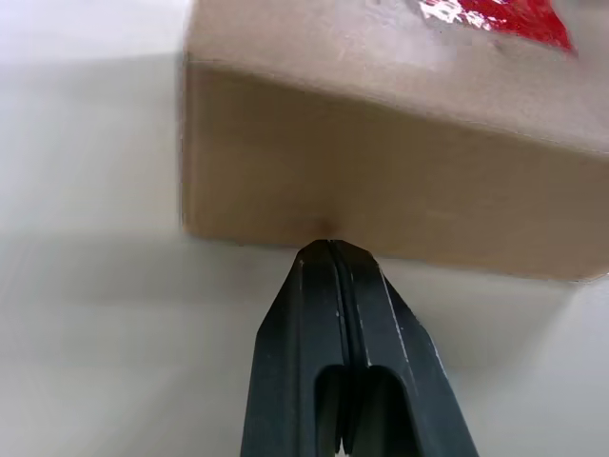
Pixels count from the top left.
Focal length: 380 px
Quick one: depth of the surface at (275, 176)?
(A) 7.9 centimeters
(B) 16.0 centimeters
(A)
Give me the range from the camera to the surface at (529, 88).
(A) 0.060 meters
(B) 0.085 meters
(B)
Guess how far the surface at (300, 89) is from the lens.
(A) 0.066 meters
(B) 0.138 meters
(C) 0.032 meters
(A)
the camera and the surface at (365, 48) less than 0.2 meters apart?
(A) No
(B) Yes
(B)
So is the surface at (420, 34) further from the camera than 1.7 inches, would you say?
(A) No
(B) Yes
(B)
